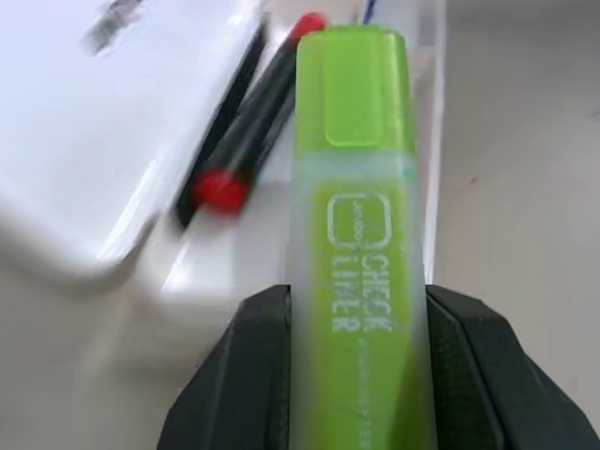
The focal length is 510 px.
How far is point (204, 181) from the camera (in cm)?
18.8
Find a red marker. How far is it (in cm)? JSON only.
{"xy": [225, 180], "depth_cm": 18.7}
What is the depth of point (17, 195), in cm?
14.2
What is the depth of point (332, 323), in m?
0.08
